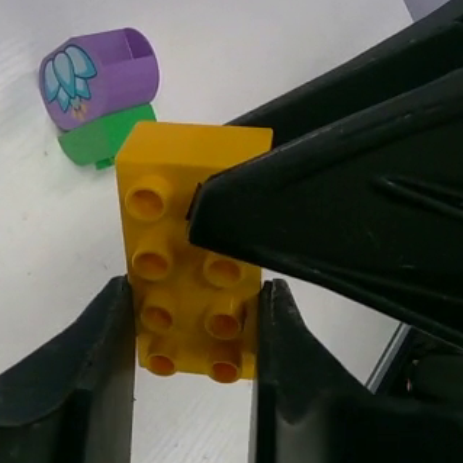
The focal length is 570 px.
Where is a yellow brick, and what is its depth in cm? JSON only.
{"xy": [195, 296], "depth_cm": 13.1}
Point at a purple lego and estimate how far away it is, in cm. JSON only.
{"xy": [102, 74], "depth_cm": 24.8}
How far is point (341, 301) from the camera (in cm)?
43.6
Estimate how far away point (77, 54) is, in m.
0.257
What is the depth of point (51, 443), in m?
0.067
